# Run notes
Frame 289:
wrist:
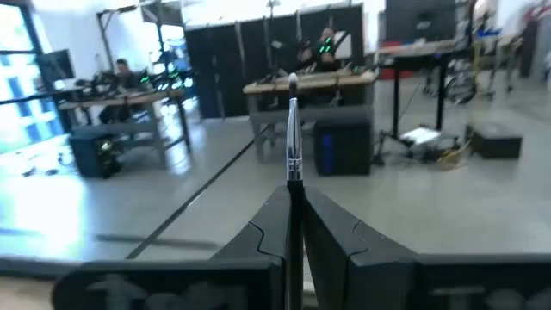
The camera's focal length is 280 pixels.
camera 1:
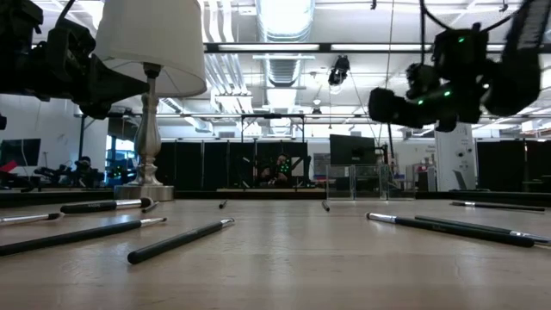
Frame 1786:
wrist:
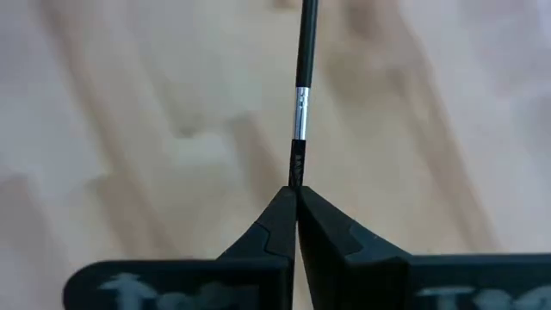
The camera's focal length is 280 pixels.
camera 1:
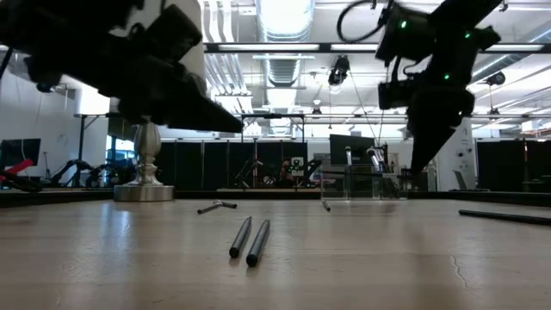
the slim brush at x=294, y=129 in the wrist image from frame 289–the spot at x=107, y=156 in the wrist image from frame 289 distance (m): 3.55
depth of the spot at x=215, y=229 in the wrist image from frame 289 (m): 1.92
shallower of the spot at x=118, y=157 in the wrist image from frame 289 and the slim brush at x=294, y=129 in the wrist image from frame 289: slim brush at x=294, y=129 in the wrist image from frame 289
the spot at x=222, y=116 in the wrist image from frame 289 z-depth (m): 5.06
